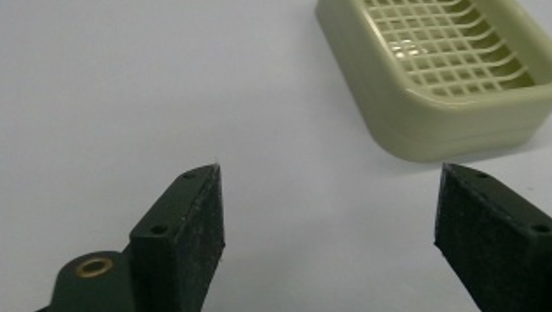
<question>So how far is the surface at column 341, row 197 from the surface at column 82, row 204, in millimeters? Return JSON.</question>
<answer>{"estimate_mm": 97}</answer>
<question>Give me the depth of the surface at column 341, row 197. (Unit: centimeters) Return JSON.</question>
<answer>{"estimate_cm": 15.0}</answer>
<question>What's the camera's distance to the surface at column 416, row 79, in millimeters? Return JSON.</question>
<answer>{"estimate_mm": 171}</answer>
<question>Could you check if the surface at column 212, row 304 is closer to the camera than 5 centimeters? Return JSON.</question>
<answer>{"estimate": false}</answer>
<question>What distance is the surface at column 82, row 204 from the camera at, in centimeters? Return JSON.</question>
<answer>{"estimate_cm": 14.1}</answer>
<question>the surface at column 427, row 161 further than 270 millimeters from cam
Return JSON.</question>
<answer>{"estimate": false}</answer>
